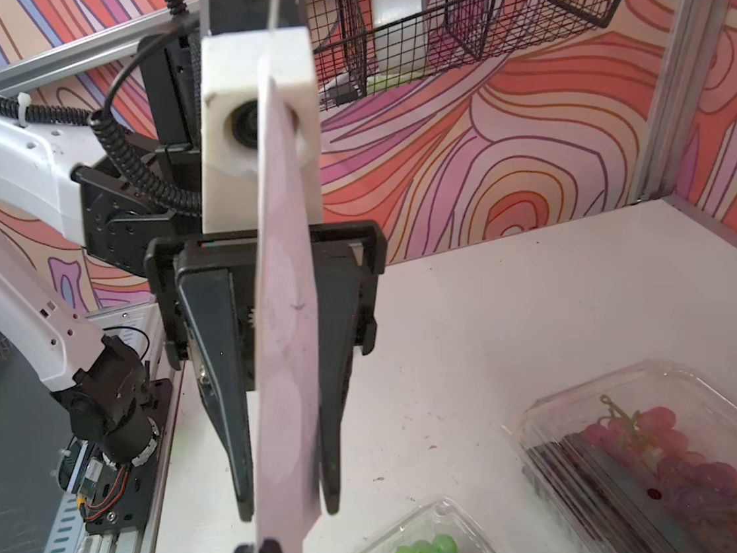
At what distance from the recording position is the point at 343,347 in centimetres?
15.5

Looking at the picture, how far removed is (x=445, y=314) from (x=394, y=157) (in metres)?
0.240

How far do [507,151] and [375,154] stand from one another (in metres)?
0.198

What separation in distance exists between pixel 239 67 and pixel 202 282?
7.0 cm

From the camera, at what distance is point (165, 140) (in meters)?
0.239

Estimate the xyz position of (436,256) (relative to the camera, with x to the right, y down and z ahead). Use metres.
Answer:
(0.094, -0.026, 0.724)

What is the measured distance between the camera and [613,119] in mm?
757

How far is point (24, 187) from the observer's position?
25.2 cm

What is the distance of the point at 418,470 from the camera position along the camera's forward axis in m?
0.454

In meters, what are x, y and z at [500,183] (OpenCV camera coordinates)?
(0.193, -0.132, 0.773)

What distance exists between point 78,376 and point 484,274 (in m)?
0.539

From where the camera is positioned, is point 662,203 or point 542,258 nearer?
point 542,258

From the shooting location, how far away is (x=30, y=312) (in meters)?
0.344

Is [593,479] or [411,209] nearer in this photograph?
[593,479]

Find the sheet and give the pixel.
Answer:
[287,342]

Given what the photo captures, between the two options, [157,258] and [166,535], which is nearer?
[157,258]

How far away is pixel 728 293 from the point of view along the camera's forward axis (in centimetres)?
60.8

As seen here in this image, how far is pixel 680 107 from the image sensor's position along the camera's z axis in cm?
73.7
